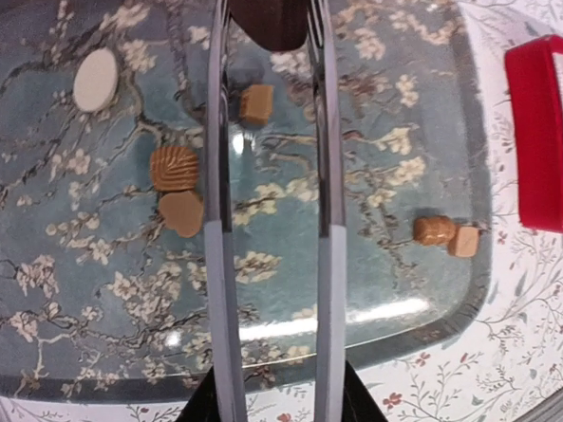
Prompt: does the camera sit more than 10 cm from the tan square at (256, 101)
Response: yes

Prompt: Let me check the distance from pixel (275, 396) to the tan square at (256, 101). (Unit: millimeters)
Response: 208

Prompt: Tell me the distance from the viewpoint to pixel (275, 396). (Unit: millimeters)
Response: 220

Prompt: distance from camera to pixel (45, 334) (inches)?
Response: 7.0

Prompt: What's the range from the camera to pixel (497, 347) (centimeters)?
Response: 26.4

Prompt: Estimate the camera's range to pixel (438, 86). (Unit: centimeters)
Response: 22.1

